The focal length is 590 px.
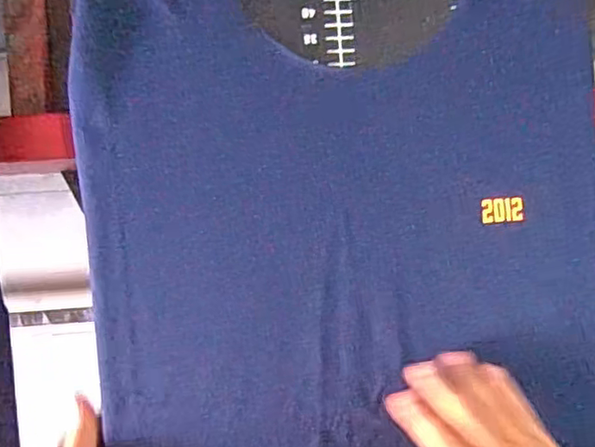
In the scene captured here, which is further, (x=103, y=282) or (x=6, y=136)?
(x=6, y=136)

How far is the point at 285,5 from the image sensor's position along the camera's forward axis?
0.47 metres

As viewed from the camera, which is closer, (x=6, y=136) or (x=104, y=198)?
(x=104, y=198)

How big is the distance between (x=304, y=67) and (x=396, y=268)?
0.561 ft

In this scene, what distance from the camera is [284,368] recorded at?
46.3 centimetres

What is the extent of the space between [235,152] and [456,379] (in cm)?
24.3

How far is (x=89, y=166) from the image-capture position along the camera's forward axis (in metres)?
0.45

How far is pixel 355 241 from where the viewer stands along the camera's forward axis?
46.3cm

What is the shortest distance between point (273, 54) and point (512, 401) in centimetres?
32.3

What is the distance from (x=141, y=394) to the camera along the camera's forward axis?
450mm

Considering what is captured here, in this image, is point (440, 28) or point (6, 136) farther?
point (6, 136)

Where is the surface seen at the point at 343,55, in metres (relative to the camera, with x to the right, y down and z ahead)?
(0.036, -0.129, 0.467)

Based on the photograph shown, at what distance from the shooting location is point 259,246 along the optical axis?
470 millimetres

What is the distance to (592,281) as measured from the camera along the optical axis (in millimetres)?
455

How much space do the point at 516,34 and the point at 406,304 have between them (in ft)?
0.74

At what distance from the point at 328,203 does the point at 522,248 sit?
157 millimetres

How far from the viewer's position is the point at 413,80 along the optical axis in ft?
1.53

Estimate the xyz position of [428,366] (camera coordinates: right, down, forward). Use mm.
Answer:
(99, 108, 439)

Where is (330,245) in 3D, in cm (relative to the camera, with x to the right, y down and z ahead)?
(2.7, 1.8, 46.6)

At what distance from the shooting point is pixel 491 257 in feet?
1.51

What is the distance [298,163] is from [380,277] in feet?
0.36
